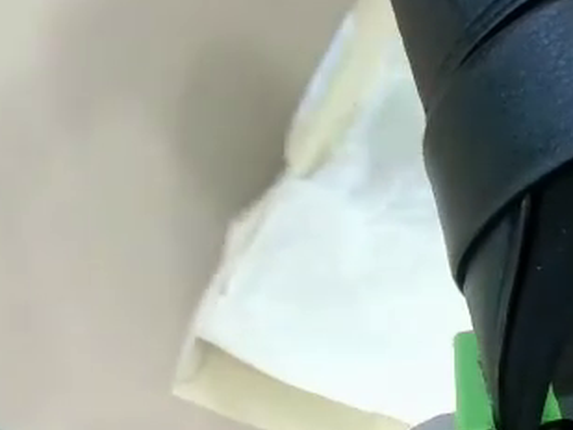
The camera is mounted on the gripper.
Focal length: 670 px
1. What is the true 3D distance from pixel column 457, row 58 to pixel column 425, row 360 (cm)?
roughly 31.0 centimeters
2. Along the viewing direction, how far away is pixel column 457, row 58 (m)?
About 0.099 meters.
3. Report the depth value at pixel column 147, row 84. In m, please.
0.398 meters or so.
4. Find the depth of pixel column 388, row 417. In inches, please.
18.4 inches, roughly.
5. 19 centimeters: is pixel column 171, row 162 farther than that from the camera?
Yes.
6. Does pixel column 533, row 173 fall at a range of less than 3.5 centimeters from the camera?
No.
